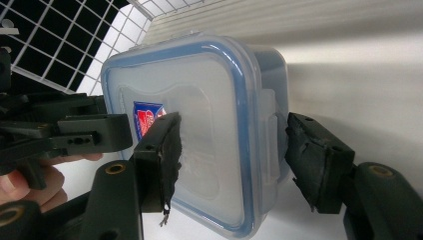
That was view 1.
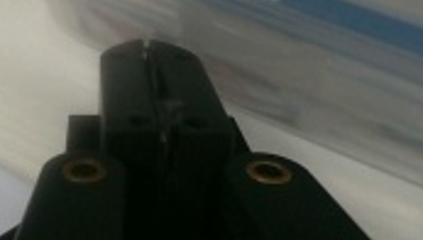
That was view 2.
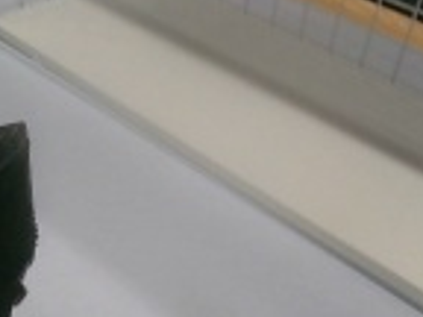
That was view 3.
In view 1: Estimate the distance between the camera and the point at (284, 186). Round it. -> 5 inches.
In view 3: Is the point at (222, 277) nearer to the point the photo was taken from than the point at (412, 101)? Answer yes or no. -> Yes.
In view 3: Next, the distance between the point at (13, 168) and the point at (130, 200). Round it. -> 10 inches.
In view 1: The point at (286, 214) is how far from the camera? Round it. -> 5 inches.
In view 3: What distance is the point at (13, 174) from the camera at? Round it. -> 3 inches.
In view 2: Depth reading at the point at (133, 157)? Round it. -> 3 inches.
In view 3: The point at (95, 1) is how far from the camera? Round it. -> 19 inches.
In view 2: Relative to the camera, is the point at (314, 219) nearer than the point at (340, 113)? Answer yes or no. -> Yes.
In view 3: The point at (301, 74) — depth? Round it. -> 17 inches.
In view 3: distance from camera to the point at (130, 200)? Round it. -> 13 inches.
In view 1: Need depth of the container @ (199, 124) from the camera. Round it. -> 4 inches.
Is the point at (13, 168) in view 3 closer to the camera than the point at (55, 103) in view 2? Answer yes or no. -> Yes.
